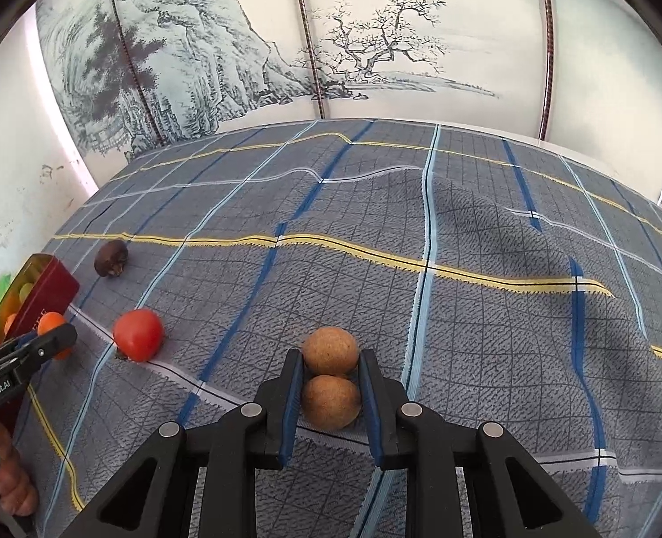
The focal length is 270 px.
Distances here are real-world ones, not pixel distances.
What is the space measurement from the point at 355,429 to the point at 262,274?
112 millimetres

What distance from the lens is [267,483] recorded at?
0.297ft

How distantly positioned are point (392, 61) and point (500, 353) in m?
0.555

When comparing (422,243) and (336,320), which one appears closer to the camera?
(336,320)

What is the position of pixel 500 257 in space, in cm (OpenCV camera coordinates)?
(11.1, -0.9, 15.5)

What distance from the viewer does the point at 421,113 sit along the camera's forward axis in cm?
48.6

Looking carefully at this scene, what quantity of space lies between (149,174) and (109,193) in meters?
0.125

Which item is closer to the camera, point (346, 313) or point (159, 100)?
point (346, 313)

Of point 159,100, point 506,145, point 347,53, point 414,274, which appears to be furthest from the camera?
point 159,100

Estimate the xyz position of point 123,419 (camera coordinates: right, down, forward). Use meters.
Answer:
(-0.128, 0.090, 0.112)

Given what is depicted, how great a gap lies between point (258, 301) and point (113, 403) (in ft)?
0.412

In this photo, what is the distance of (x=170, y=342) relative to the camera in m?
0.150

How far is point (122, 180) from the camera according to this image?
471mm

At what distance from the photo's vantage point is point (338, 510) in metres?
0.080

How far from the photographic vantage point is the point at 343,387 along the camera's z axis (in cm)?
9.9

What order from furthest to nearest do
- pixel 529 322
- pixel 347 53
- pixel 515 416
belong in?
pixel 347 53, pixel 529 322, pixel 515 416

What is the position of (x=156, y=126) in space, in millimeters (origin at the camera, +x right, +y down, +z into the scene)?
(-507, -429, 607)

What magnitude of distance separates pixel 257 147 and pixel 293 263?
0.937ft

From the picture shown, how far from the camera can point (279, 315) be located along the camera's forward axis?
0.495 feet

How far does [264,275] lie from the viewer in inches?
6.86

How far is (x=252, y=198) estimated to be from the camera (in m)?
0.261

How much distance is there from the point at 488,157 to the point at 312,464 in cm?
35.0

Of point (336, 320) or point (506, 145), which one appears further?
point (506, 145)
